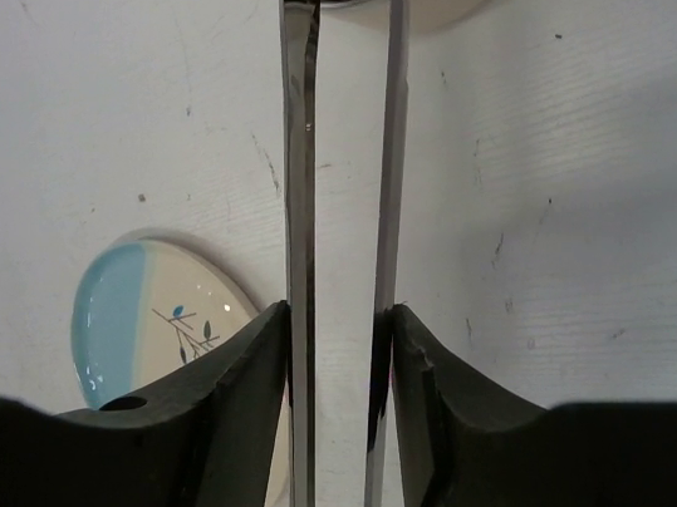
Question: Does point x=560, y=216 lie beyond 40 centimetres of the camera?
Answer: no

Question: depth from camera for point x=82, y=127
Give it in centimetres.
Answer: 35.0 centimetres

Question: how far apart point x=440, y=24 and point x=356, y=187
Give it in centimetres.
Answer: 8.4 centimetres

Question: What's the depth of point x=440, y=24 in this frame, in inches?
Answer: 8.1 inches

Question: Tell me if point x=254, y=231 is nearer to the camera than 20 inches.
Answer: yes

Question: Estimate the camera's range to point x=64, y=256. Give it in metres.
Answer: 0.395 metres

